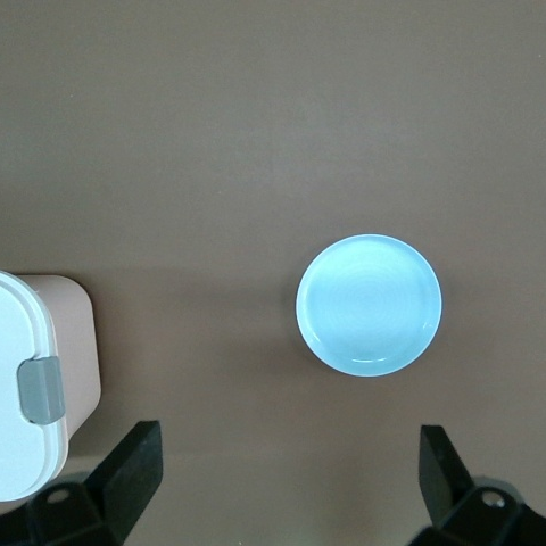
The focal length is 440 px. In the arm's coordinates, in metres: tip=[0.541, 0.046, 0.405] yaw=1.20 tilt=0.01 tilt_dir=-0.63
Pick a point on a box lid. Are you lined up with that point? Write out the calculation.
Box lid: pixel (10, 408)
Spot straight below the gripper: (312, 282)
Error right in the image ≈ -0.292 m
Error up in the image ≈ -0.099 m
Image right, in the arm's axes = (cos(yaw), sin(yaw)) = (cos(1.20), sin(1.20)) = (0.362, 0.932)
Image up, in the arm's axes = (-sin(yaw), cos(yaw)) = (-0.932, 0.362)
Move = error right × image right + error up × image up = -0.292 × (0.362, 0.932) + (-0.099) × (-0.932, 0.362) = (-0.013, -0.308) m
Target = tip + move = (0.541, 0.046) + (-0.013, -0.308) = (0.528, -0.262) m
Distance to move = √((-0.013)² + (-0.308)²) = 0.308 m
Lined up (within 0.02 m)? 0.308 ≥ 0.02, so no
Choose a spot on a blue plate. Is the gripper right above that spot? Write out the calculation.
Blue plate: pixel (370, 296)
Spot straight below the gripper: (312, 282)
Error right in the image ≈ 0.074 m
Error up in the image ≈ -0.019 m
Image right, in the arm's axes = (cos(yaw), sin(yaw)) = (cos(1.20), sin(1.20)) = (0.362, 0.932)
Image up, in the arm's axes = (-sin(yaw), cos(yaw)) = (-0.932, 0.362)
Move = error right × image right + error up × image up = 0.074 × (0.362, 0.932) + (-0.019) × (-0.932, 0.362) = (0.044, 0.062) m
Target = tip + move = (0.541, 0.046) + (0.044, 0.062) = (0.585, 0.108) m
Distance to move = √(0.044² + 0.062²) = 0.076 m
Lined up (within 0.02 m)? 0.076 ≥ 0.02, so no
